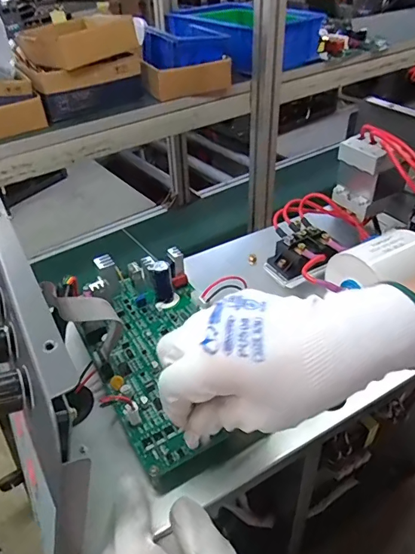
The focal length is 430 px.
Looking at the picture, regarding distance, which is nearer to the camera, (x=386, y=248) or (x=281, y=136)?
(x=386, y=248)

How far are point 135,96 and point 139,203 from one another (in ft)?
1.915

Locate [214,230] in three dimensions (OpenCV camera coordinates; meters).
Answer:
(0.020, -0.124, 1.136)

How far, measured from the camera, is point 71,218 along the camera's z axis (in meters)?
1.342

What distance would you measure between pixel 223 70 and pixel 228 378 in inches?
26.45

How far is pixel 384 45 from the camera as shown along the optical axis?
3.209 feet

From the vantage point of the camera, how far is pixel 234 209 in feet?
3.844

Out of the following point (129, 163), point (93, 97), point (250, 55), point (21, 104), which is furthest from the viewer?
point (129, 163)

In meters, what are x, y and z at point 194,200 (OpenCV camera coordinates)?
(-0.040, -0.227, 1.276)

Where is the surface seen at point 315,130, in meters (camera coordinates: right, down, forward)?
(0.427, -0.578, 1.708)

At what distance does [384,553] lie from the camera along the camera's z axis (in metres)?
0.546

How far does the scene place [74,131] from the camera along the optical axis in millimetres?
675

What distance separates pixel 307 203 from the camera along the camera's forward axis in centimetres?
51.7

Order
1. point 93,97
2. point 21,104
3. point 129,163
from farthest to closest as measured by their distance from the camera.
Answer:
point 129,163, point 93,97, point 21,104

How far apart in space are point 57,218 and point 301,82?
82.4 centimetres

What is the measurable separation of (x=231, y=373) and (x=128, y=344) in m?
0.173

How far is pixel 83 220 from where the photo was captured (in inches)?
53.26

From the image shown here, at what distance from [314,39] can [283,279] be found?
67.4 centimetres

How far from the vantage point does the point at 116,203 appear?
137.2 cm

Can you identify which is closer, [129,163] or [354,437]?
[354,437]

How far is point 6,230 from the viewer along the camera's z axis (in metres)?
0.305

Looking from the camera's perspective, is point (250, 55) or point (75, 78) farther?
point (250, 55)

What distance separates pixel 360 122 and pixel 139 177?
1152 mm
